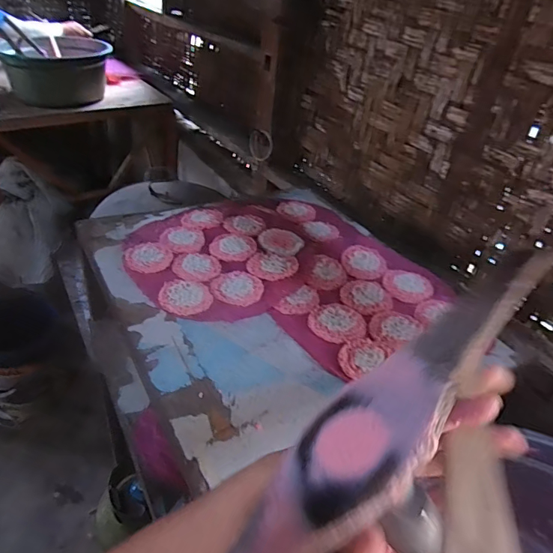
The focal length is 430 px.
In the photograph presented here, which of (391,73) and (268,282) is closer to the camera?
(268,282)

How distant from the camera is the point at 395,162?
1036 mm

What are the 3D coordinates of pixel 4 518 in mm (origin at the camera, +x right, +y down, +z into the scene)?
(-832, 744, 1181)

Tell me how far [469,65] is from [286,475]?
84.5 centimetres

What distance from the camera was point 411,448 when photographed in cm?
19.3

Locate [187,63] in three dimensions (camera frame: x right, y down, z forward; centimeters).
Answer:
(-37.1, -86.9, 176.2)

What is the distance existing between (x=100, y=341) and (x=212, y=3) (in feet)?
4.299

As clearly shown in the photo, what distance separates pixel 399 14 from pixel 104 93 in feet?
4.074

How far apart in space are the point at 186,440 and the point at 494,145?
0.744 meters

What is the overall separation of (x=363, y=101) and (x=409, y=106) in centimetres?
13.5

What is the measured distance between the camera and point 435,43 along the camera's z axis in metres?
0.878

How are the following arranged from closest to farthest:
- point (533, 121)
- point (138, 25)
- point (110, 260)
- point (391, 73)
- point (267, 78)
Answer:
1. point (110, 260)
2. point (533, 121)
3. point (391, 73)
4. point (267, 78)
5. point (138, 25)

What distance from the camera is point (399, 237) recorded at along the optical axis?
1.102 meters

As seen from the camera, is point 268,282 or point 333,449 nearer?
point 333,449

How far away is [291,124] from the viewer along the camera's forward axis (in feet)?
4.293

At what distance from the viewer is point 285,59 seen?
3.835 ft

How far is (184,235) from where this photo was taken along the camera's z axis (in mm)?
771

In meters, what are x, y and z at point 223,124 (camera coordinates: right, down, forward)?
(-0.215, -0.594, 1.689)

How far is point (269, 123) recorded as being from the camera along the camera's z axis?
4.181 ft

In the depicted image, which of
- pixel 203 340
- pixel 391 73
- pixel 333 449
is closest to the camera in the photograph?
pixel 333 449

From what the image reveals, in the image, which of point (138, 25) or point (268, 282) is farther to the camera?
point (138, 25)

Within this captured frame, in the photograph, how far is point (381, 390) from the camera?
229mm

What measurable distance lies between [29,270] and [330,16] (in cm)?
133.4
